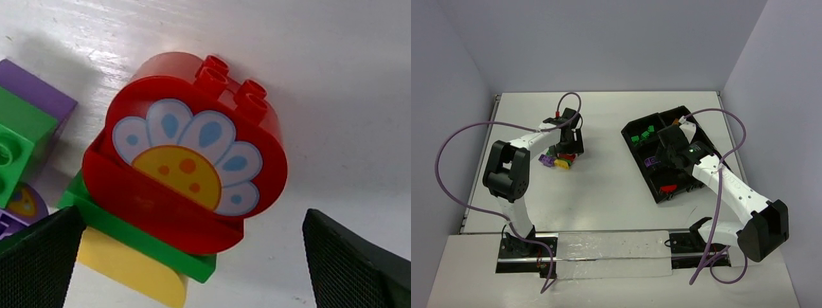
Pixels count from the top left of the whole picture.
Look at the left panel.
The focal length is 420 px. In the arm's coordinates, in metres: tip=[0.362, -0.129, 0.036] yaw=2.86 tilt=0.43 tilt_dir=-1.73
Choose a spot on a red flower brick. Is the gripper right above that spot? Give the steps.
Red flower brick: pixel (184, 158)
Spot straight below the gripper: (190, 214)
Gap right in the image ≈ -0.002 m
Gap up in the image ≈ 0.024 m
Image right, in the arm's axes = (cos(yaw), sin(yaw)) = (cos(2.86), sin(2.86)) = (-0.961, 0.278)
Image up, in the arm's axes = (-sin(yaw), cos(yaw)) = (-0.278, -0.961)
Move = gap right × image right + gap up × image up = -0.002 × (-0.961, 0.278) + 0.024 × (-0.278, -0.961) = (-0.005, -0.024) m
Goal = tip + move = (0.362, -0.129) + (-0.005, -0.024) = (0.357, -0.153) m
Distance to move = √((-0.005)² + (-0.024)²) = 0.025 m
Lined up (within 0.02 m)? 0.025 ≥ 0.02, so no
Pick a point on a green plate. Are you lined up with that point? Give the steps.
Green plate: pixel (147, 239)
Spot straight below the gripper: (190, 214)
Gap right in the image ≈ -0.016 m
Gap up in the image ≈ -0.011 m
Image right, in the arm's axes = (cos(yaw), sin(yaw)) = (cos(2.86), sin(2.86)) = (-0.961, 0.278)
Image up, in the arm's axes = (-sin(yaw), cos(yaw)) = (-0.278, -0.961)
Move = gap right × image right + gap up × image up = -0.016 × (-0.961, 0.278) + (-0.011) × (-0.278, -0.961) = (0.018, 0.006) m
Goal = tip + move = (0.362, -0.129) + (0.018, 0.006) = (0.380, -0.123) m
Distance to move = √(0.018² + 0.006²) = 0.019 m
Lined up (within 0.02 m)? 0.019 < 0.02, so yes
